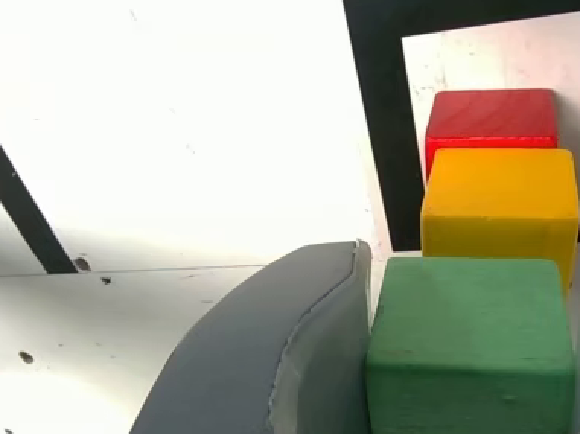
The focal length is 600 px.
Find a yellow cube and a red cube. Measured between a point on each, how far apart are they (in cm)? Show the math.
Yellow cube: at (498, 203), depth ≈ 15.4 cm
Red cube: at (515, 118), depth ≈ 18.8 cm
Offset across the image ≈ 3.5 cm
Depth offset = 18.8 - 15.4 = 3.4 cm
Distance = √(offset across the image² + depth offset²) = √(3.5² + 3.4²) = 4.9 cm
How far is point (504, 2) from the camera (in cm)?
19.0
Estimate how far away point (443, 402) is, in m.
0.111
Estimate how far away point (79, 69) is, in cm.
23.4
